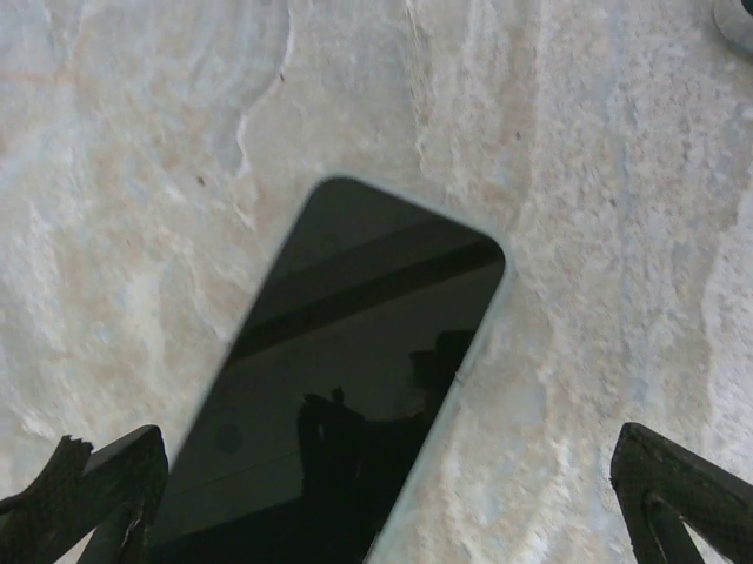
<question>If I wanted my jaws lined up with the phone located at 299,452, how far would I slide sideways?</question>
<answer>left by 27mm</answer>
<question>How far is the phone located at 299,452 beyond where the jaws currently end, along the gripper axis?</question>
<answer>33mm</answer>
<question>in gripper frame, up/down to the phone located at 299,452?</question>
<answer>down by 36mm</answer>
